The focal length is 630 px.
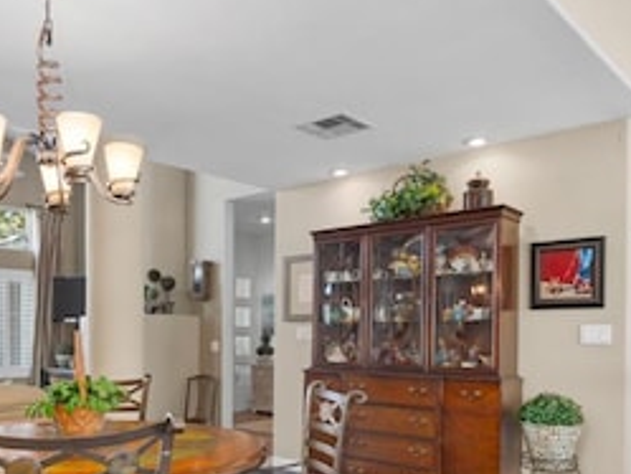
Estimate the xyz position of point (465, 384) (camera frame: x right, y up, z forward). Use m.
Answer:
(0.94, -0.98, 4.13)

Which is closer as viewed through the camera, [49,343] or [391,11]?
[391,11]

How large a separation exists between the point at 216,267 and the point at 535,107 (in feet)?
16.5

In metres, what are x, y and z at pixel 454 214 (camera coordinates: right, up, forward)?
(0.88, 0.11, 4.40)

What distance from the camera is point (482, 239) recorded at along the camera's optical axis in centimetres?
436

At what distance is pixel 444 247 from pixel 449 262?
4.3 inches

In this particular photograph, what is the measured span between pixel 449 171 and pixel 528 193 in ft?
1.99

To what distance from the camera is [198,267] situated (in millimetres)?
8172

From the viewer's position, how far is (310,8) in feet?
9.08

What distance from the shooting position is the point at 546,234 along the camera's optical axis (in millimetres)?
4471

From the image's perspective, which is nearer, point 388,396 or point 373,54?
point 373,54

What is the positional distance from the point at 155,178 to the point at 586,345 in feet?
18.9

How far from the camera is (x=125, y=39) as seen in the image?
2943mm

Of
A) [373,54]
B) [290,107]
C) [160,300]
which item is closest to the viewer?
[373,54]

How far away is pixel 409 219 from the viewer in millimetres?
4606

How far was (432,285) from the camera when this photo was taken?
14.5 ft

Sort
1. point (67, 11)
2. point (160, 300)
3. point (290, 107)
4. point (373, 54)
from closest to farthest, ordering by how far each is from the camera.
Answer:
1. point (67, 11)
2. point (373, 54)
3. point (290, 107)
4. point (160, 300)

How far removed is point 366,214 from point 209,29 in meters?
2.69

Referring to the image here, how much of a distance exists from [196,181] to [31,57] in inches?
220

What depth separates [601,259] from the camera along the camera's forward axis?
422cm

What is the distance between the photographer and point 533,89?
3.76 m

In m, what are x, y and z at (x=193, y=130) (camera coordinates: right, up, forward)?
(-0.83, 0.66, 4.24)

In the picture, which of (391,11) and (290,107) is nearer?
(391,11)
